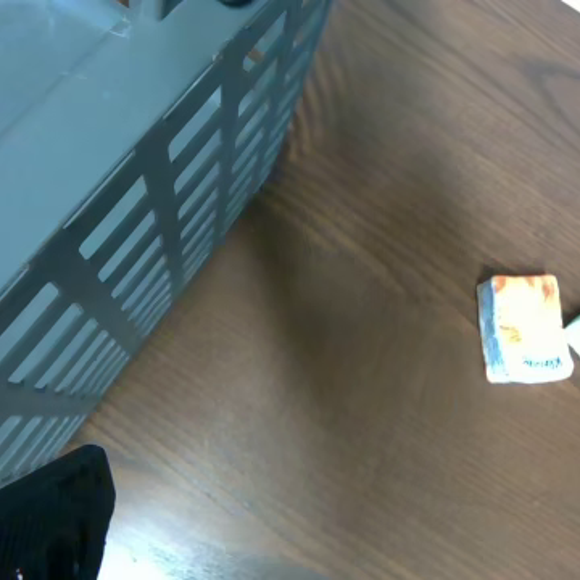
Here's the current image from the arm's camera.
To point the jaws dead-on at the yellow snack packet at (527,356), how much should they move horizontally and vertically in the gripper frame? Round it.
Shift 5 inches to the right and 5 inches down.

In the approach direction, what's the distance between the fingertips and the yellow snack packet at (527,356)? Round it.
9 inches or so.

